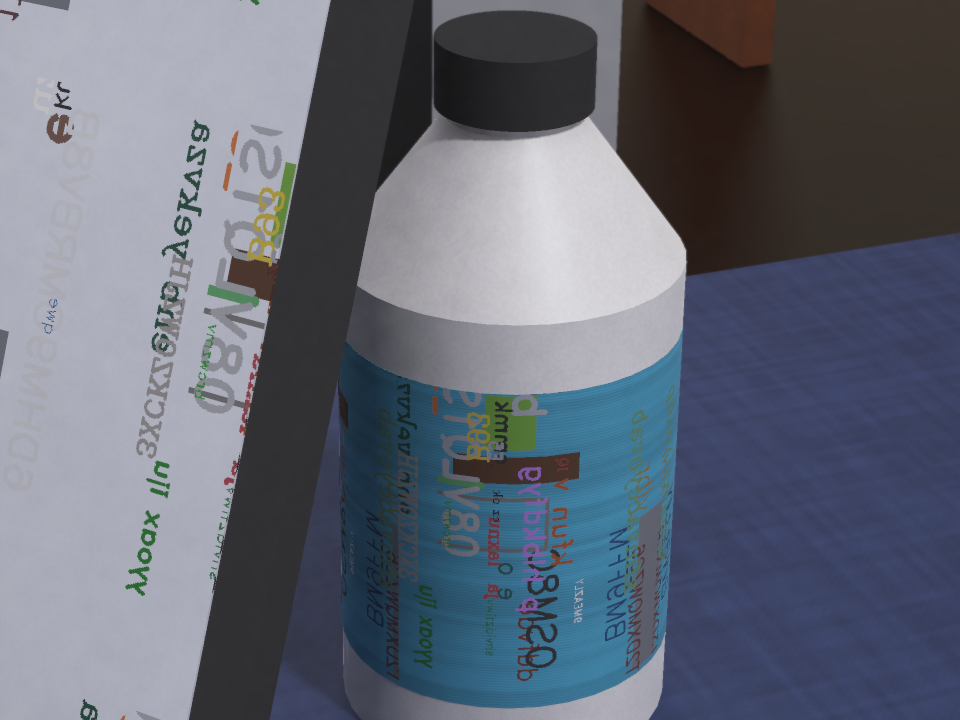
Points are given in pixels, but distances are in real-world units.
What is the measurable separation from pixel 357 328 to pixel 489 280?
3.1 centimetres

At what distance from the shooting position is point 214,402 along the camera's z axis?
34.4cm

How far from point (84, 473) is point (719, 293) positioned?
33.3cm

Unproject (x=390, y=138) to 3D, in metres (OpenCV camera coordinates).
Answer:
(-0.074, -0.182, 1.914)

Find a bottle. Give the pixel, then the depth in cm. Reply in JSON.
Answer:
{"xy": [510, 402], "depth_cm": 42.1}

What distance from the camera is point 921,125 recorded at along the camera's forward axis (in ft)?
10.317

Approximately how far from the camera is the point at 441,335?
41.8cm

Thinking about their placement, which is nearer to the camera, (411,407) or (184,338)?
(184,338)

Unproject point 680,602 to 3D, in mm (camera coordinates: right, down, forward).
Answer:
(44, 54, 514)

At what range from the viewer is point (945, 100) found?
3234mm

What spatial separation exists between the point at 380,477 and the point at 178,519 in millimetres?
97

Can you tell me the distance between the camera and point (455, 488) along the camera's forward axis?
43.1cm

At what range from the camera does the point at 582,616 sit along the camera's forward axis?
17.54 inches

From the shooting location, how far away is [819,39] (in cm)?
346.4

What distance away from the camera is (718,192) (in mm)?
2923

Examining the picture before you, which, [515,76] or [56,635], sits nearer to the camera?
[56,635]

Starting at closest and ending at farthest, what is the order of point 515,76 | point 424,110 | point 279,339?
point 279,339, point 515,76, point 424,110

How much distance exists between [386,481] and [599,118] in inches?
87.27
